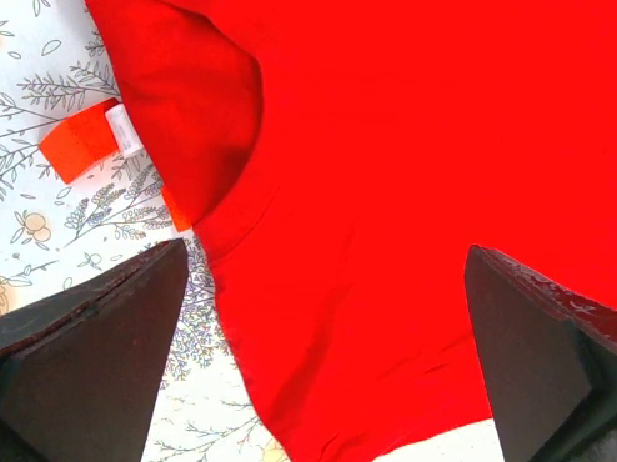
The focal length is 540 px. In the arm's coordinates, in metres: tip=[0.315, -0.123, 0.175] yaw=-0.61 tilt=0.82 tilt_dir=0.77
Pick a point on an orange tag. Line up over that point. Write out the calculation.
Orange tag: pixel (76, 144)
Where the gripper would land: (273, 210)
Error right in the image ≈ -0.099 m
Error up in the image ≈ 0.035 m
Image right, in the arm's axes = (cos(yaw), sin(yaw)) = (cos(-0.61), sin(-0.61)) = (0.820, -0.573)
Image up, in the arm's axes = (-sin(yaw), cos(yaw)) = (0.573, 0.820)
Move = error right * image right + error up * image up = -0.099 * (0.820, -0.573) + 0.035 * (0.573, 0.820) = (-0.061, 0.085) m
Goal = tip + move = (0.315, -0.123) + (-0.061, 0.085) = (0.254, -0.038) m
Distance to move = sqrt((-0.061)^2 + 0.085^2) = 0.105 m
Lined up before the move (within 0.02 m)? 0.105 >= 0.02, so no
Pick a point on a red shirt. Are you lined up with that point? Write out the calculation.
Red shirt: pixel (558, 61)
Where the gripper would land: (273, 210)
Error right in the image ≈ 0.178 m
Error up in the image ≈ 0.088 m
Image right, in the arm's axes = (cos(yaw), sin(yaw)) = (cos(-0.61), sin(-0.61)) = (0.820, -0.573)
Image up, in the arm's axes = (-sin(yaw), cos(yaw)) = (0.573, 0.820)
Move = error right * image right + error up * image up = 0.178 * (0.820, -0.573) + 0.088 * (0.573, 0.820) = (0.196, -0.030) m
Goal = tip + move = (0.315, -0.123) + (0.196, -0.030) = (0.511, -0.153) m
Distance to move = sqrt(0.196^2 + (-0.030)^2) = 0.198 m
Lined up (within 0.02 m)? 0.198 >= 0.02, so no
